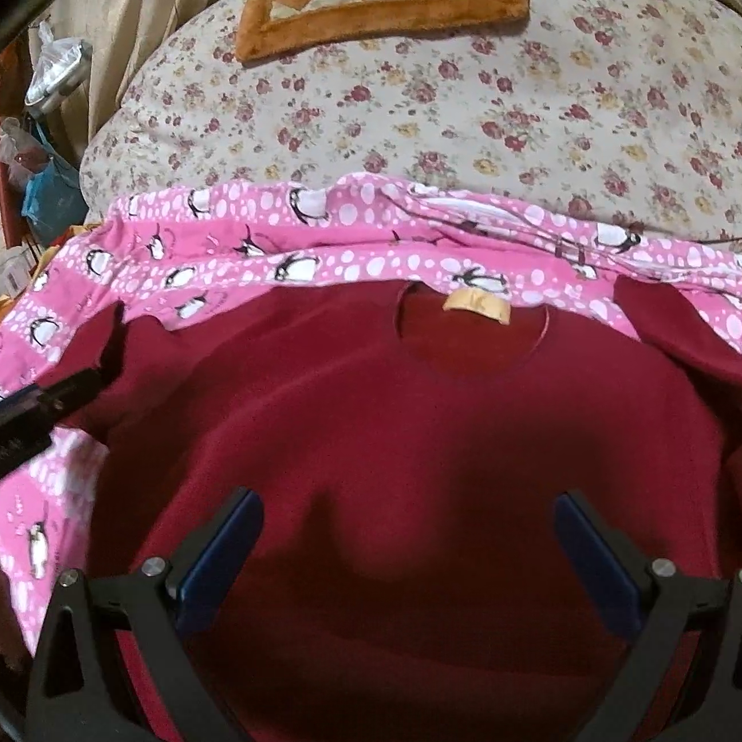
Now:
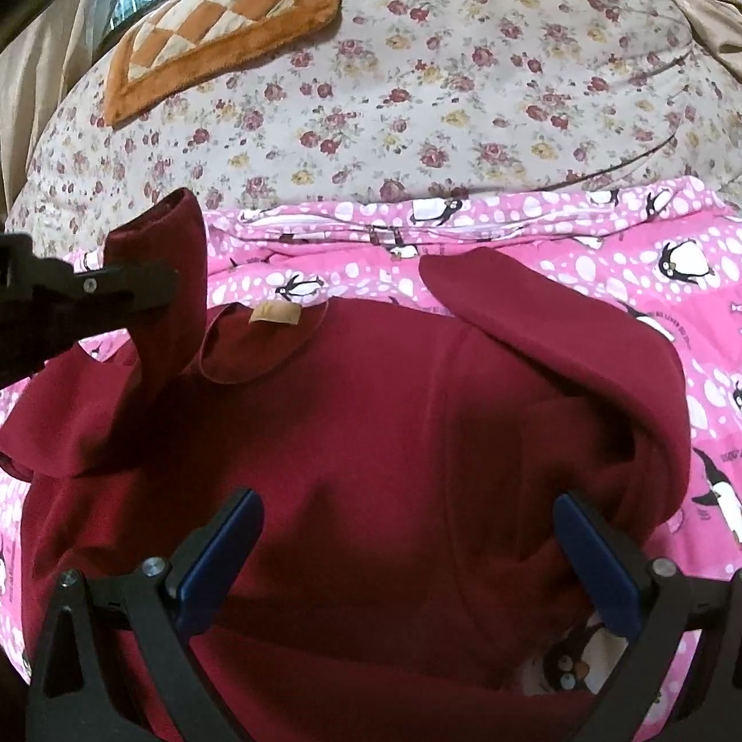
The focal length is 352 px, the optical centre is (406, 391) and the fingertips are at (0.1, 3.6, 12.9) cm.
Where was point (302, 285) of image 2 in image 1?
[482, 279]
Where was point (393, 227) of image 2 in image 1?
[579, 244]
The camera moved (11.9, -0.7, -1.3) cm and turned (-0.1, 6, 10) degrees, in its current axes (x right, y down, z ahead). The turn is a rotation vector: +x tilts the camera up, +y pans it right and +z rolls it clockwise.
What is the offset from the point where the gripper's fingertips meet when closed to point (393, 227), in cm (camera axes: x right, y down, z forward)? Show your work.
Same point in image 1: (579, 244)
Lens distortion: too large to triangulate
Estimated depth ≈ 31.1 cm
Right of the camera ≈ -1.2 cm
Down from the camera ≈ -15.7 cm
From the fingertips = (right, down, depth) - fingertips = (-1.2, -15.7, 31.1) - (0.1, 3.6, 12.9) = (-1.3, -19.3, 18.2) cm
Between the fingers? no
